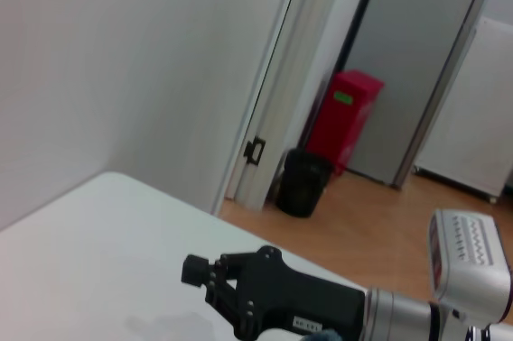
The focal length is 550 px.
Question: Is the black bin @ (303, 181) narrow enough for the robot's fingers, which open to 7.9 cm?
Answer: No

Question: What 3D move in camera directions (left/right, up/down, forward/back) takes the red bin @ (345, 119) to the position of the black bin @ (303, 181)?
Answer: Left: 26 cm, down: 27 cm, back: 33 cm

